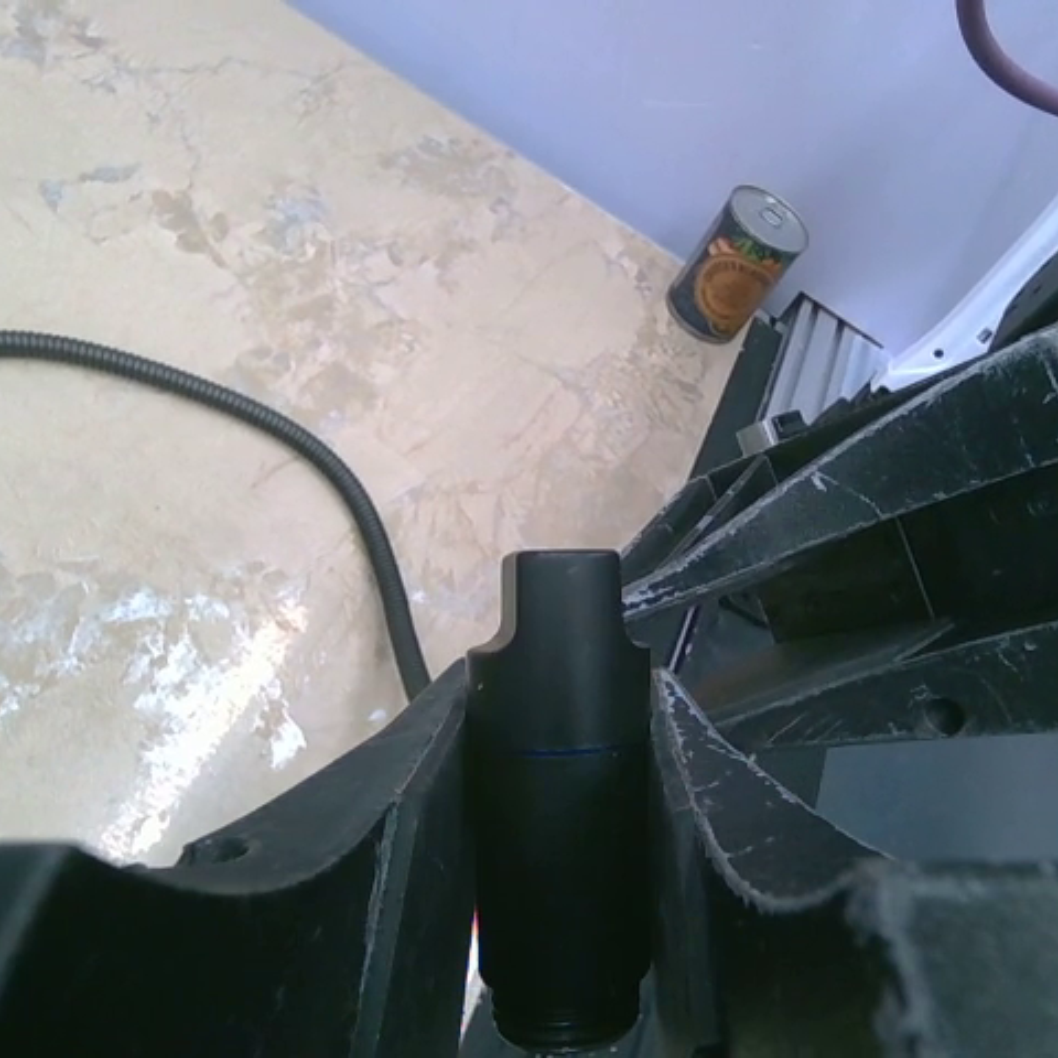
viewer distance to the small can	664 millimetres
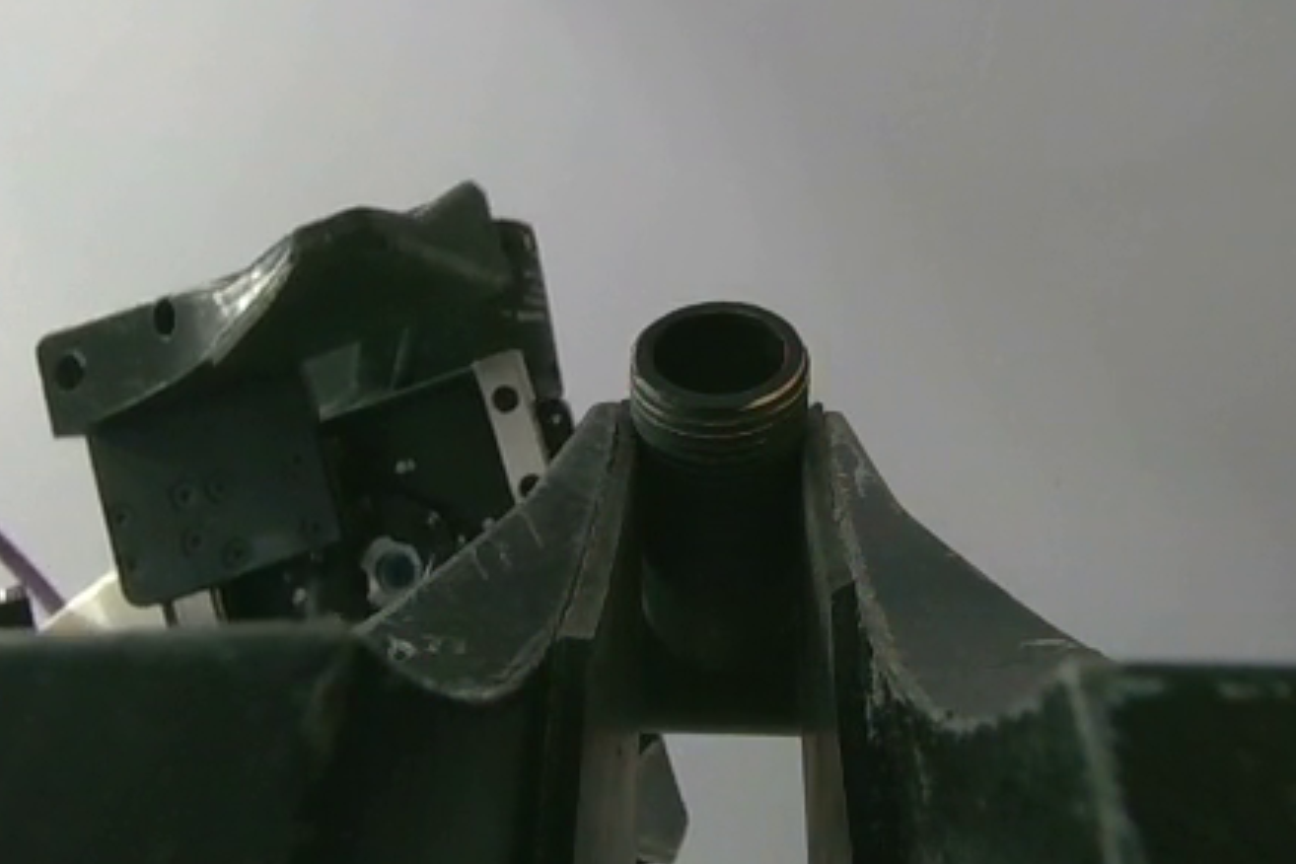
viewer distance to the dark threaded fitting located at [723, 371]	134 millimetres
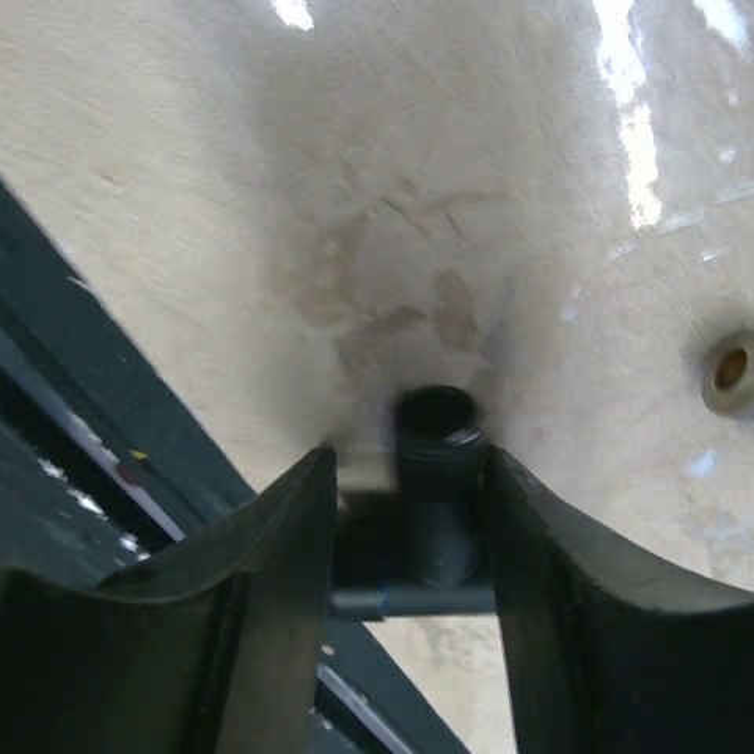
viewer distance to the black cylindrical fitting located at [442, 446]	130 millimetres
